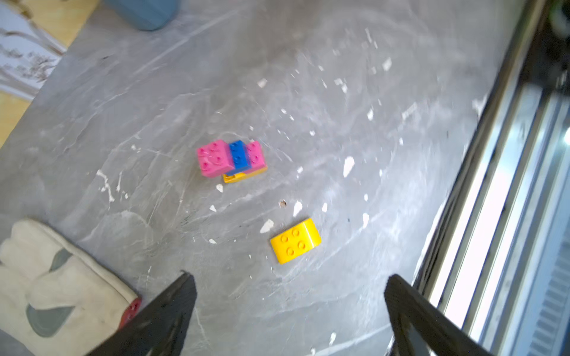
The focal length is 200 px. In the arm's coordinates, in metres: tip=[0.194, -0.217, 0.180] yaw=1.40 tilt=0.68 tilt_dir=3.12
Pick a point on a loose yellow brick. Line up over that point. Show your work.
Loose yellow brick: at (296, 241)
Where the gripper would land: (302, 242)
Gap right in the picture ≈ -0.008 m
Gap up in the picture ≈ 0.002 m
Picture right, in the arm's axes = (cos(yaw), sin(yaw)) = (cos(1.40), sin(1.40)) = (0.170, 0.985)
Picture up, in the arm's axes = (-sin(yaw), cos(yaw)) = (-0.985, 0.170)
Move = gap right · picture right + gap up · picture up = -0.008 · (0.170, 0.985) + 0.002 · (-0.985, 0.170) = (-0.003, -0.008) m
New position = tip + move = (0.194, -0.217) + (-0.003, -0.008) = (0.191, -0.225) m
Distance to move = √((-0.003)² + (-0.008)²) = 0.009 m
Lined up before the move (within 0.02 m)? 0.009 < 0.02, so yes
